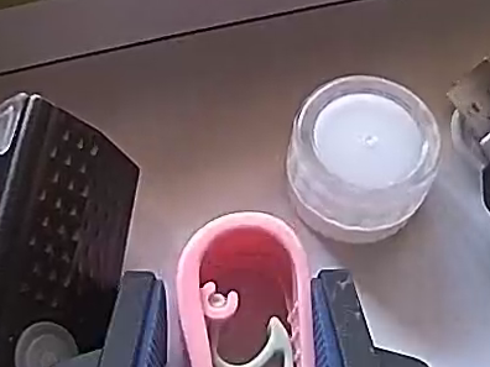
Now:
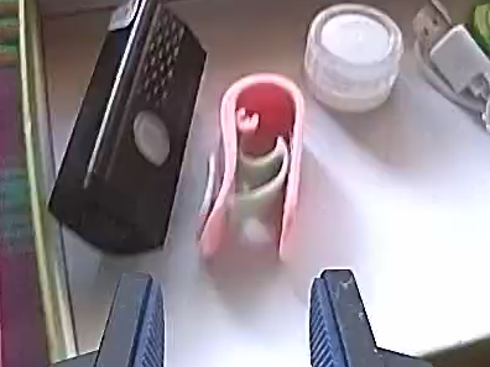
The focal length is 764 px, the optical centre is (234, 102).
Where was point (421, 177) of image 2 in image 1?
[468, 346]
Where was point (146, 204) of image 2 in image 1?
out of view
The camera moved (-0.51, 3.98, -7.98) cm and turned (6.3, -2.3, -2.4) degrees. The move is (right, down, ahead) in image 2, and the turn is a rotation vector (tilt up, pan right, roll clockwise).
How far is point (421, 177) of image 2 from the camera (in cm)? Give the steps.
Same point in image 1: (468, 346)
Lens distortion: too large to triangulate
Depth ≈ 20.1 cm
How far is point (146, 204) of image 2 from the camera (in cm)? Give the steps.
Same point in image 1: out of view, so can't triangulate
Depth ≈ 17.3 cm
